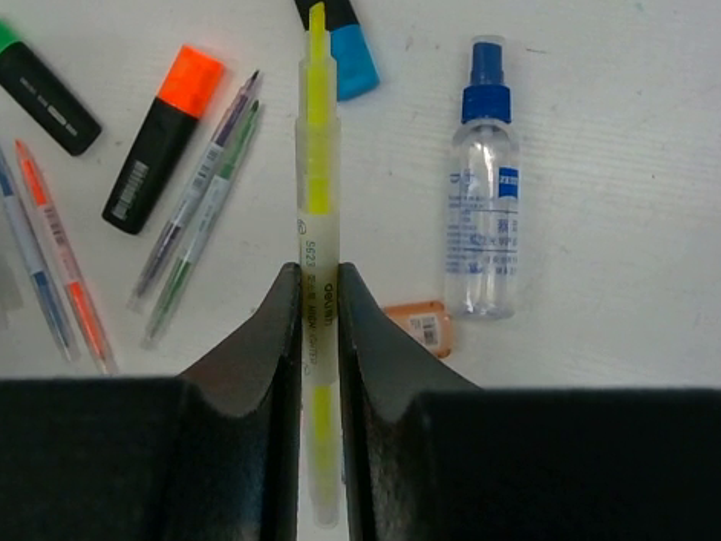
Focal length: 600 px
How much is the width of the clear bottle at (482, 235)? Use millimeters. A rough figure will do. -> 31 mm
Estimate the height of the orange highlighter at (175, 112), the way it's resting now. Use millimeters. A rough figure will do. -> 17 mm
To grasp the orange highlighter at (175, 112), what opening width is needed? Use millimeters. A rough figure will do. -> 26 mm
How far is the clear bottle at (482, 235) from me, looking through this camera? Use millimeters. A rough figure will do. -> 267 mm
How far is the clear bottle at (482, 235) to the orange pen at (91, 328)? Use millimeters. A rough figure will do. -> 215 mm
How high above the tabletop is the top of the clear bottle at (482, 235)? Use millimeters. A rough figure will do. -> 29 mm
